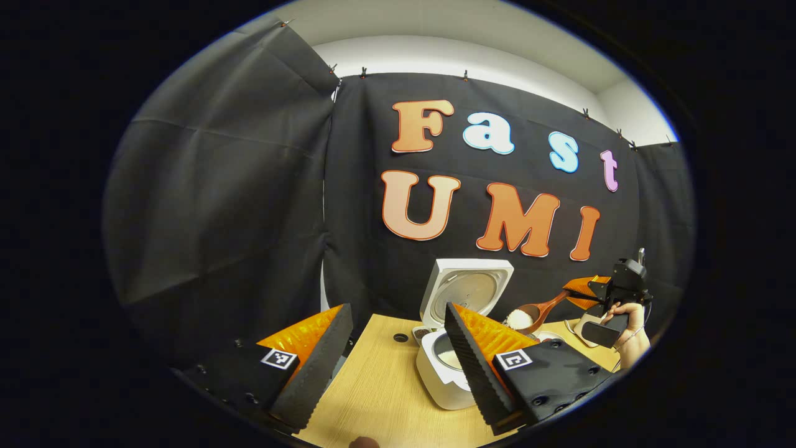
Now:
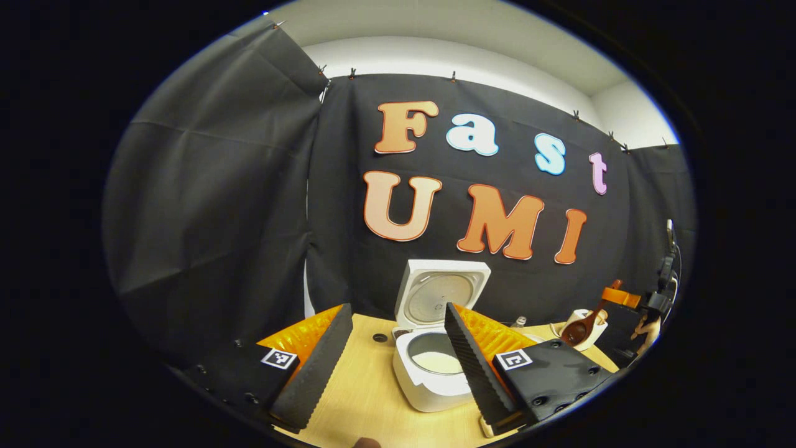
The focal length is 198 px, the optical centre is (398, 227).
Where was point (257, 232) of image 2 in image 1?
[275, 233]
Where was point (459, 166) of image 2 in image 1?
[477, 165]
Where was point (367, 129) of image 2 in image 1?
[382, 128]
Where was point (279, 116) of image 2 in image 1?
[293, 116]
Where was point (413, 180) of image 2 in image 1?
[431, 179]
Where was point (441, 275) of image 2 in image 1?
[468, 273]
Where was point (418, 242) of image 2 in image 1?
[437, 241]
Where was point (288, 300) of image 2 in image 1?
[305, 302]
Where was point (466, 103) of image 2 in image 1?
[480, 102]
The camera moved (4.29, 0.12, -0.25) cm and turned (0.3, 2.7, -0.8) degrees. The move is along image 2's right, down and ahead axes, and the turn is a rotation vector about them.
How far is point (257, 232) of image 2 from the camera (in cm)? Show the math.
Same point in image 1: (275, 233)
Lens distortion: too large to triangulate
Estimated depth ≈ 60.0 cm
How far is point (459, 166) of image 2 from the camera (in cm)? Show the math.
Same point in image 1: (477, 165)
Lens distortion: too large to triangulate
Estimated depth ≈ 78.1 cm
